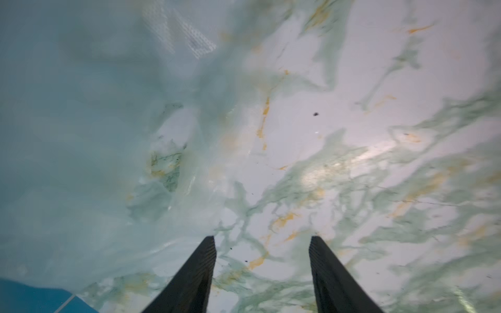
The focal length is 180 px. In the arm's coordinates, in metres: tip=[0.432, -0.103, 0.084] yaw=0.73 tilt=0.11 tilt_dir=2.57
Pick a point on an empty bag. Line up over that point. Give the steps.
Empty bag: pixel (81, 140)
Where the gripper would land: (260, 181)
Gap right in the picture: about -0.149 m
Gap up in the picture: about 0.035 m
Picture right, in the arm's axes = (cos(yaw), sin(yaw)) = (cos(0.73), sin(0.73)) = (0.745, 0.667)
Picture up, in the arm's axes = (-sin(yaw), cos(yaw)) = (-0.667, 0.745)
Move = gap right * picture right + gap up * picture up = -0.149 * (0.745, 0.667) + 0.035 * (-0.667, 0.745) = (-0.134, -0.073) m
Target = tip + move = (0.432, -0.103) + (-0.134, -0.073) = (0.298, -0.176) m
Distance to move = sqrt((-0.134)^2 + (-0.073)^2) = 0.153 m
Lined up already (within 0.02 m)? 0.153 >= 0.02, so no
